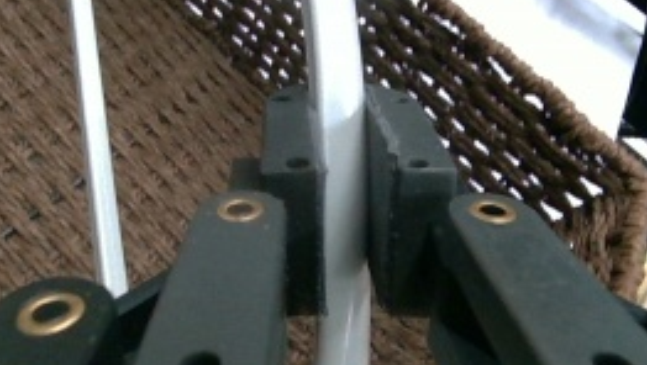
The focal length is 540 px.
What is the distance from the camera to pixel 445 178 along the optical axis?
85 millimetres

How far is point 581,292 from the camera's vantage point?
6.4 cm

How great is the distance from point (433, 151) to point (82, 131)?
7.93 inches

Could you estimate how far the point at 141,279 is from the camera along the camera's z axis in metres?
0.228

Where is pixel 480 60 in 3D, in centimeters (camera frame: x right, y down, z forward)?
(6.9, -5.4, 23.9)

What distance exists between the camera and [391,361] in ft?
0.862

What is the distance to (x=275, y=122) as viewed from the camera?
102 mm

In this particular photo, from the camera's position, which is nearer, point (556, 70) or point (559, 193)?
point (559, 193)

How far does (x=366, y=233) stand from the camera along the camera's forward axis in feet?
0.336

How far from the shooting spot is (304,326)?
252mm

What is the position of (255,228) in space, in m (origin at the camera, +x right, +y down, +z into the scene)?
(-0.010, 0.006, 0.076)

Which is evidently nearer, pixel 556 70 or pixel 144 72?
pixel 144 72

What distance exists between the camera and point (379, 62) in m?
0.267

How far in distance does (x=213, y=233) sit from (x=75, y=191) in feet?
0.614

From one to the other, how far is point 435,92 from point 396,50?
0.028m

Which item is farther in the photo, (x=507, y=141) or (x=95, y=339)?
(x=507, y=141)

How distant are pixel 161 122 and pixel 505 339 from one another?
0.243m

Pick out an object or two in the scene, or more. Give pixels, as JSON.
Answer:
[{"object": "white hanger", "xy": [334, 134]}]
